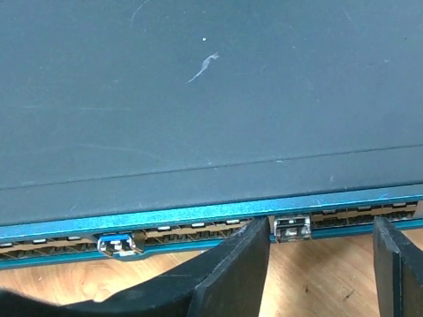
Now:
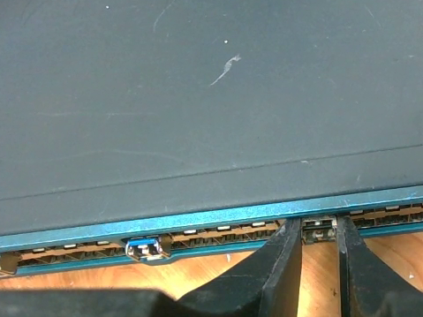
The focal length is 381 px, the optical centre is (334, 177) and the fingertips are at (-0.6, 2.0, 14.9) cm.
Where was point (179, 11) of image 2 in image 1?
[157, 6]
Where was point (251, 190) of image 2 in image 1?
[225, 188]
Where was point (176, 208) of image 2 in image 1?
[150, 205]
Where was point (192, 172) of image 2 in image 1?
[166, 169]
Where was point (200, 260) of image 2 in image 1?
[173, 256]
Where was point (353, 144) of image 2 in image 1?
[328, 145]
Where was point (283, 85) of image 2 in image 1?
[261, 84]
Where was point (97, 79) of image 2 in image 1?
[71, 72]
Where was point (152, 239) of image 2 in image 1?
[125, 235]
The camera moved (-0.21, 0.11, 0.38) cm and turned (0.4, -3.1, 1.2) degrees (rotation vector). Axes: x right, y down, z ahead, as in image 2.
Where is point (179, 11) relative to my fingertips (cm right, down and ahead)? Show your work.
In image 1: (157, 6)
Lens distortion: small
With the camera's turn undone = (157, 6) rotated by (-0.4, 3.1, -1.2) degrees = (179, 17)
Parallax in y = 17 - 11 = 6 px, too small to triangulate
Depth by eye ~ 19.6 cm
Right of the camera = (x - centre x) * depth / focal length = (179 - 334) * 19.6 / 381 = -8.0 cm
Down from the camera = (y - centre y) * depth / focal length = (11 - 177) * 19.6 / 381 = -8.5 cm
Offset = (right, down, depth) - fingertips = (-8.0, -8.5, 19.6) - (-0.6, 2.0, 14.9) = (-7.4, -10.5, 4.7) cm
Would the fingertips close on that exact spot? no
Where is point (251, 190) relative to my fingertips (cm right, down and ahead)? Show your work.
In image 1: (225, 188)
Lens distortion: small
With the camera's turn undone = (225, 188) rotated by (-0.4, 3.1, -1.2) degrees = (247, 193)
Parallax in x = 247 - 251 = -4 px, too small to triangulate
Depth by eye ~ 14.2 cm
Right of the camera = (x - centre x) * depth / focal length = (251 - 334) * 14.2 / 381 = -3.1 cm
Down from the camera = (y - centre y) * depth / focal length = (190 - 177) * 14.2 / 381 = 0.5 cm
Offset = (right, down, depth) - fingertips = (-3.1, 0.5, 14.2) - (-0.6, 2.0, 14.9) = (-2.5, -1.5, -0.7) cm
Would the fingertips close on that exact spot? maybe
